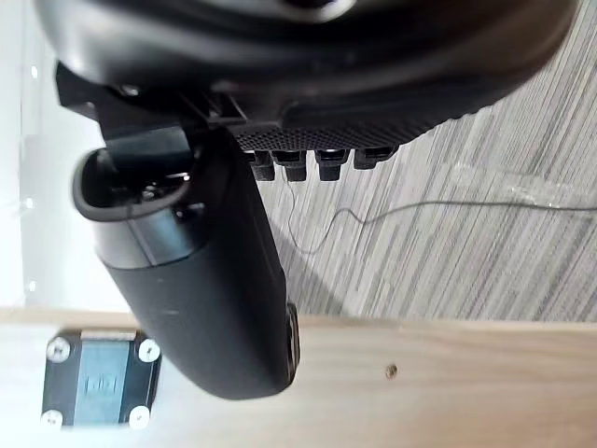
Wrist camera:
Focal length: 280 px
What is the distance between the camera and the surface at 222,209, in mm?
about 50 mm

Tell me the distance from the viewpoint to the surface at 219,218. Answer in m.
about 0.049 m

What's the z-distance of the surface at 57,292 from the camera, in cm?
about 22.3 cm

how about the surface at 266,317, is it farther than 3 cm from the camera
yes

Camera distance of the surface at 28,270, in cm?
about 22.3 cm

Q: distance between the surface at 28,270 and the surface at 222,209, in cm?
about 27.4 cm

